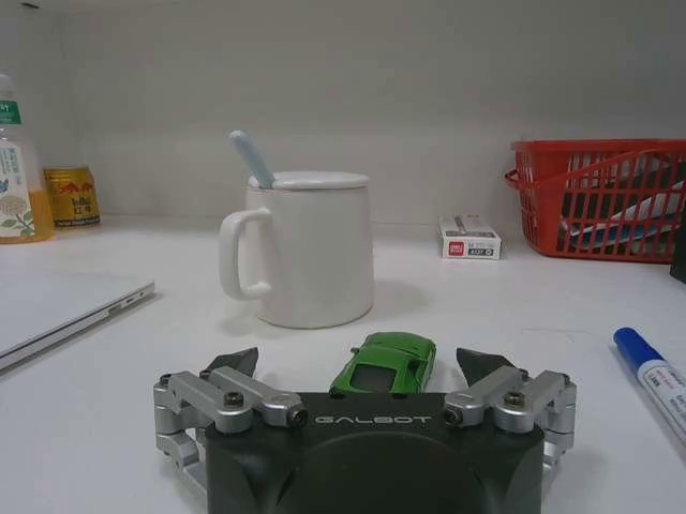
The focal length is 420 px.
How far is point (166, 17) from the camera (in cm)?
62.8
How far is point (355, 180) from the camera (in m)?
0.26
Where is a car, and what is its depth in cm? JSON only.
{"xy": [382, 364], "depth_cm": 19.1}
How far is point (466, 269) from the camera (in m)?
0.40
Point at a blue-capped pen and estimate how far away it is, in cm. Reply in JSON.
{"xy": [656, 377], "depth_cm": 18.9}
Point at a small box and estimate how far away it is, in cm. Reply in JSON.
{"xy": [468, 236], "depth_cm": 42.6}
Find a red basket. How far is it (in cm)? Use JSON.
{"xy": [606, 199], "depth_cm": 38.9}
